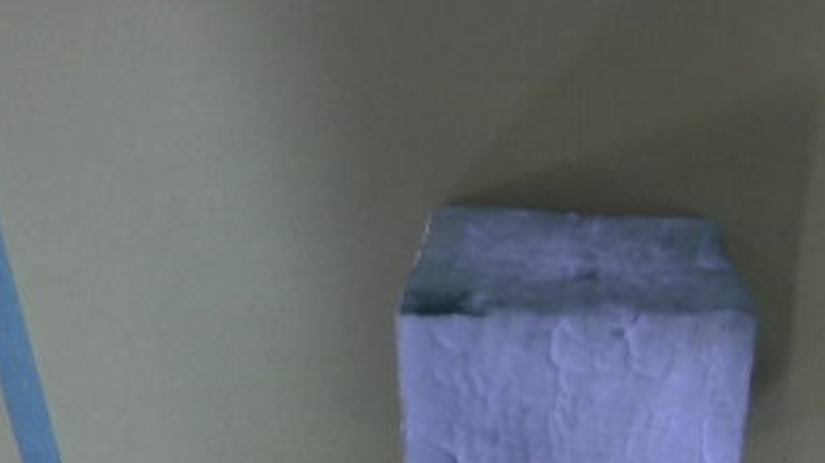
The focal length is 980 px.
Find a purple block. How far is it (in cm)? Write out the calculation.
Position in the image: (576, 349)
Opposite edges: (403, 393), (745, 410)
Size in the image = sqrt((745 - 403)^2 + (410 - 393)^2) = 342 px
Real size: about 5.9 cm
Distance from the camera = focal length * real size / size in the image = 980 * 5.9 / 342 = 16.9 cm
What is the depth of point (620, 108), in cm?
20.5
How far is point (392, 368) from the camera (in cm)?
23.1
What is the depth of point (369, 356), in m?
0.230
